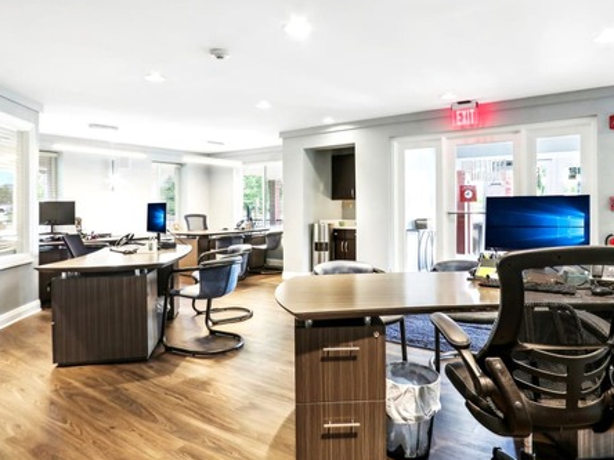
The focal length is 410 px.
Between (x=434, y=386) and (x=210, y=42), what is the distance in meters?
2.77

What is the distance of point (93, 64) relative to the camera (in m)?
3.60

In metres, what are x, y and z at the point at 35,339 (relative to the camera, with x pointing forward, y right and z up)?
(4.08, -2.51, -1.00)

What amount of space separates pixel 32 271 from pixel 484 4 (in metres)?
5.38

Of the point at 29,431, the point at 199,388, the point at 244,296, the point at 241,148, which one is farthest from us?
the point at 241,148

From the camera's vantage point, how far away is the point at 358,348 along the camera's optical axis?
1838mm

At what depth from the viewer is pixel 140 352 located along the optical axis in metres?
3.39

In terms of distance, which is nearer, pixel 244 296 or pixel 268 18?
pixel 268 18

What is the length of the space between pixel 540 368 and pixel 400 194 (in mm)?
4359

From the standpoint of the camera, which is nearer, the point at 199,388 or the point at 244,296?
the point at 199,388

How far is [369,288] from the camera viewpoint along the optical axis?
2.21m

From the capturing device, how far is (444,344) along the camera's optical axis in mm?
3538

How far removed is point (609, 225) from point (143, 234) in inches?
308

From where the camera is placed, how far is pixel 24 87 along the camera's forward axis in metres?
4.39

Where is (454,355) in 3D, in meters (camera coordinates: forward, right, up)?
(3.22, 1.18, -0.99)

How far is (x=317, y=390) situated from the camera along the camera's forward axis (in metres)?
1.85

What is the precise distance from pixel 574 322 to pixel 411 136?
4394 mm

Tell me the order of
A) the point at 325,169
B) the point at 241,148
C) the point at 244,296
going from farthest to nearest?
the point at 241,148
the point at 325,169
the point at 244,296

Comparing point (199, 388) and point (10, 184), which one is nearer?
point (199, 388)

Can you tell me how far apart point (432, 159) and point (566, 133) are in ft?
5.31

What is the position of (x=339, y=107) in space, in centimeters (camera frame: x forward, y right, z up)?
(511, 43, 158)

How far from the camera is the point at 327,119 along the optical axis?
5894 millimetres

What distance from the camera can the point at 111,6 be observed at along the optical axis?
8.27ft
